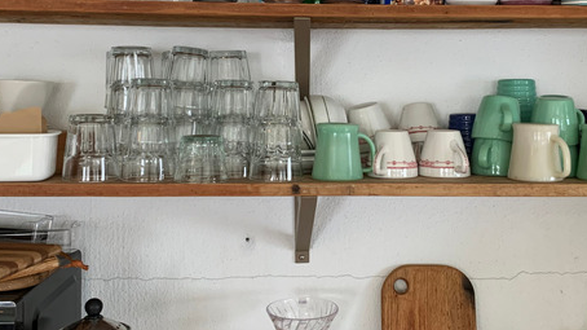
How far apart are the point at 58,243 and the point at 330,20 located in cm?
81

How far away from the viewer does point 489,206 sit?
181 centimetres

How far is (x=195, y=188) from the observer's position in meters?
1.45

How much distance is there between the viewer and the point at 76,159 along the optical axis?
155 centimetres

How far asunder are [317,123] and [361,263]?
38cm

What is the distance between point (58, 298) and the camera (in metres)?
1.62

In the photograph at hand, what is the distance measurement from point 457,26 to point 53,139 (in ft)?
2.97

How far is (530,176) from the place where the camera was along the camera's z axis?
147cm

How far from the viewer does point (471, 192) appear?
4.71ft

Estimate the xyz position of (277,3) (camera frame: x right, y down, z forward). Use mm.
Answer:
(-31, -312, 1475)

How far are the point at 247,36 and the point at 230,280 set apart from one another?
0.57m

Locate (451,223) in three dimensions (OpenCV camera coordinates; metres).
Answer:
(0.38, 0.14, 1.81)

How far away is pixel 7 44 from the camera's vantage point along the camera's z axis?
5.79 ft

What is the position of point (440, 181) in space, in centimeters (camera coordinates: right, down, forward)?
(29, 3, 148)

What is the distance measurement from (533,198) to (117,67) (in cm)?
100

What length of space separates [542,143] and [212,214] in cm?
77

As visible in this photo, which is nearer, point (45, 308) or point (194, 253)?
point (45, 308)

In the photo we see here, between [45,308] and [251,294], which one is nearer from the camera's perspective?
[45,308]

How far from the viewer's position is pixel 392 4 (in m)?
1.50

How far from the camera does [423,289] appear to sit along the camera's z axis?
1.78 m
